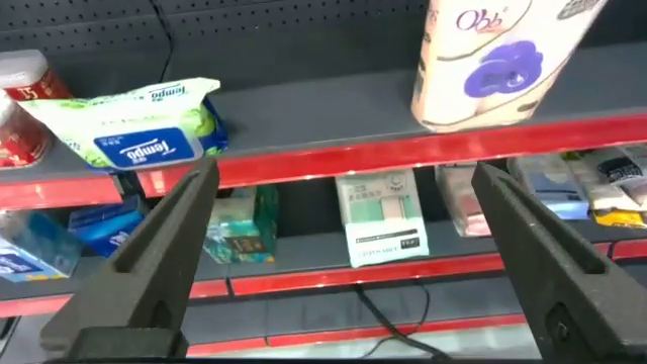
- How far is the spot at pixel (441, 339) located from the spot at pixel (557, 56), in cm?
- 98.1 centimeters
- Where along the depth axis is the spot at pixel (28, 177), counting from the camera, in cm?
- 42.1 centimeters
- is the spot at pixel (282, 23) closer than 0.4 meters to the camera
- nope
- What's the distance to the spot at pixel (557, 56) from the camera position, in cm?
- 34.1 centimeters
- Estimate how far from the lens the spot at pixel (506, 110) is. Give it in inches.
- 15.8 inches
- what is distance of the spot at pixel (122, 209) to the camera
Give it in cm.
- 68.8 centimeters
